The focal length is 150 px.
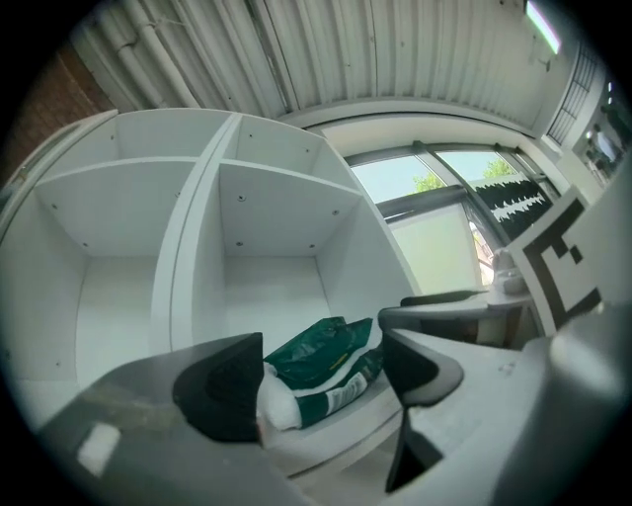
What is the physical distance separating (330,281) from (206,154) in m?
0.357

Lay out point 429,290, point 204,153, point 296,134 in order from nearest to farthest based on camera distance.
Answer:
point 204,153 → point 296,134 → point 429,290

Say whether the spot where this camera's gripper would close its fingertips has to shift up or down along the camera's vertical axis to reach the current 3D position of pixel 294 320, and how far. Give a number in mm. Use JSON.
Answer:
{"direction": "down", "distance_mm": 98}

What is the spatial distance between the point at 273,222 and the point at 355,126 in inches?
47.26

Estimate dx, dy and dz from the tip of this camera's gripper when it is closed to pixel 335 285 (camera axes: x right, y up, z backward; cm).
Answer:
(3.0, -1.9, -25.3)

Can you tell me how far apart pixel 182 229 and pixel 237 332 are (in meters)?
0.248

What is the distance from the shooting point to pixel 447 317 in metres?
0.081

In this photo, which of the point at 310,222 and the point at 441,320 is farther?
the point at 310,222

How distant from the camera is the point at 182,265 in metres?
0.087

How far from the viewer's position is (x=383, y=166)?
113.6 cm

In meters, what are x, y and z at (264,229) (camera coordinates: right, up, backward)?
(-0.113, 0.053, -0.291)

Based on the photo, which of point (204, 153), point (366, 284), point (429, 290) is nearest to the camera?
point (204, 153)

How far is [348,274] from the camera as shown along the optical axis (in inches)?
12.66

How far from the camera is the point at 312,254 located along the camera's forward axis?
431 mm

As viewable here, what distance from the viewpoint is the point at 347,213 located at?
314 millimetres

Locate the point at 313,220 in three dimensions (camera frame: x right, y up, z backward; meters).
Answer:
(-0.013, 0.073, -0.307)

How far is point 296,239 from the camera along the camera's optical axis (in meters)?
0.351

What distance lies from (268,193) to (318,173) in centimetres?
28.2

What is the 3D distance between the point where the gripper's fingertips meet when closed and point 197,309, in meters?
0.105

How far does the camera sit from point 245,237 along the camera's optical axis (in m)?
0.293

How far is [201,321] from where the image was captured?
101 mm

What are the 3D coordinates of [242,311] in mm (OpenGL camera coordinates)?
(-165, -120, -288)

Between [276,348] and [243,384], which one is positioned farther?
[276,348]

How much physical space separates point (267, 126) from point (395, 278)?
498 millimetres

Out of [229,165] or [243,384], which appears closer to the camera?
[243,384]

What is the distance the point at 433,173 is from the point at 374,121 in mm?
667

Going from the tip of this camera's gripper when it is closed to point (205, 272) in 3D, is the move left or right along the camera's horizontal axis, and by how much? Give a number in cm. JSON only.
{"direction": "left", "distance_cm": 12.3}
